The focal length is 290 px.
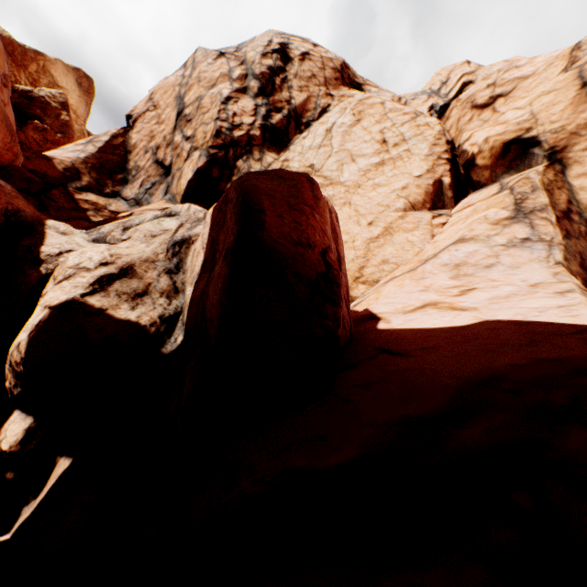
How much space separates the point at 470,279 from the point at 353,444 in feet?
21.5

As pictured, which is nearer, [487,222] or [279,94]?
[487,222]

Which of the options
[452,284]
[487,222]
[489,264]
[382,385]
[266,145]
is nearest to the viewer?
[382,385]

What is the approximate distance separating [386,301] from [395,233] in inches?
229

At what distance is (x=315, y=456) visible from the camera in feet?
9.71

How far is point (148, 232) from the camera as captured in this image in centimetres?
748

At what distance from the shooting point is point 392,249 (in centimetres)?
1164

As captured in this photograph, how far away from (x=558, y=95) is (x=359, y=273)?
39.0 feet

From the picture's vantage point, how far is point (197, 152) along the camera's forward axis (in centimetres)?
1761

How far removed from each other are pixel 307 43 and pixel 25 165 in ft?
68.3

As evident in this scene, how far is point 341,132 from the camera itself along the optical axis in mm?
18641

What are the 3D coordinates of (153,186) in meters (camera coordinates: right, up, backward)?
(-9.67, 7.39, -20.30)

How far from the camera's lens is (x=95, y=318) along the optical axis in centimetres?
517

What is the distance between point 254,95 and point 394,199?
12.7 metres

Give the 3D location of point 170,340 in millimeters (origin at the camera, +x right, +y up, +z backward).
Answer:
(-2463, -943, -5859)

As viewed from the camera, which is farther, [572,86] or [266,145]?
[266,145]

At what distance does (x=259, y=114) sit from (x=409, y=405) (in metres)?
20.3

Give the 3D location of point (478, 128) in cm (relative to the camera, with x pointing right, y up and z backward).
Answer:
(1011, 901, -1606)

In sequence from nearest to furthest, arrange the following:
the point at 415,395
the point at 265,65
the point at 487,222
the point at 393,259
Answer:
the point at 415,395 → the point at 487,222 → the point at 393,259 → the point at 265,65

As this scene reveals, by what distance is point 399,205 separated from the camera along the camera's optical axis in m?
13.3

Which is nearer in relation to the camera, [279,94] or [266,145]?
[266,145]

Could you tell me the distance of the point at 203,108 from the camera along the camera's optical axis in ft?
62.4

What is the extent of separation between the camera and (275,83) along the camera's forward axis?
1984 centimetres
